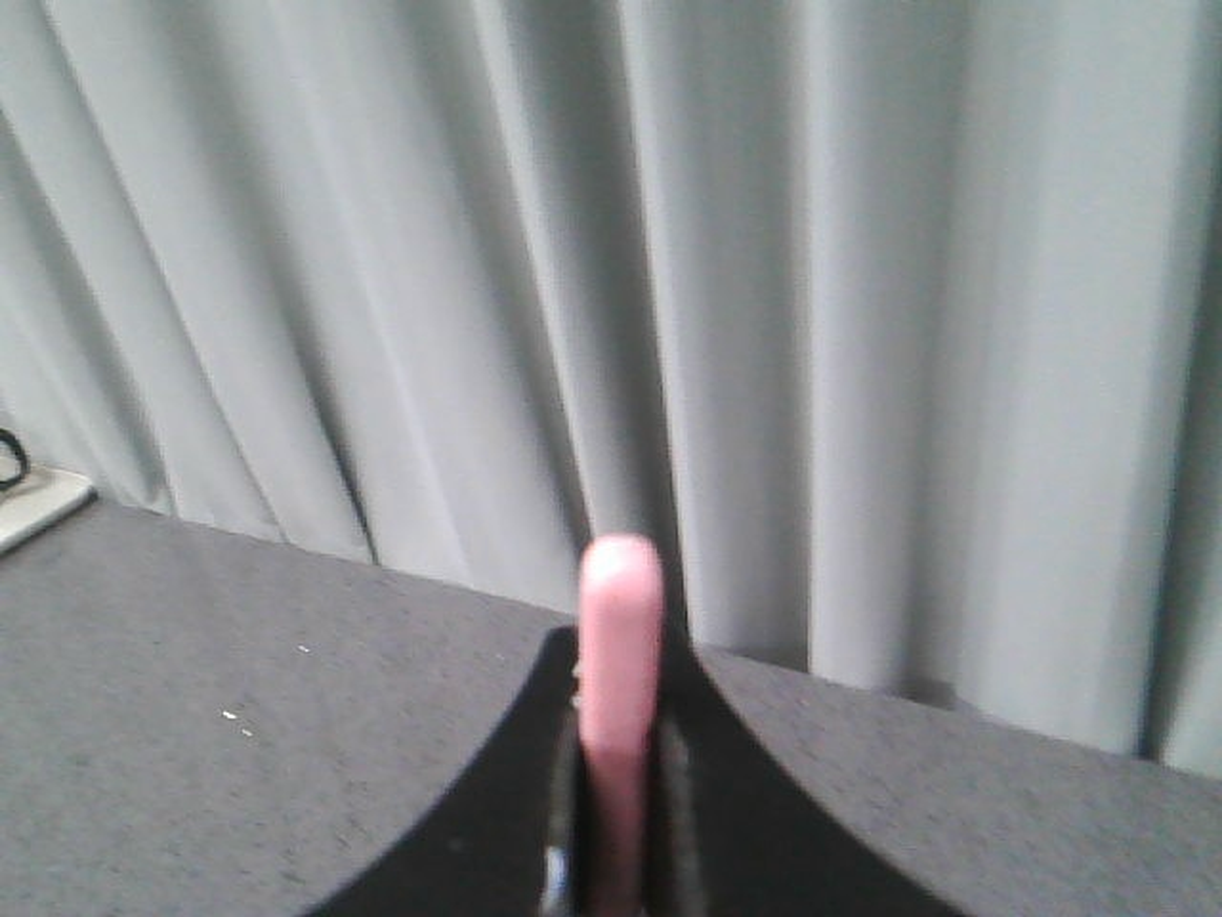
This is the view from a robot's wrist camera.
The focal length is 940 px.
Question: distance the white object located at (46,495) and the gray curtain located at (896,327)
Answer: It's about 81.4 centimetres.

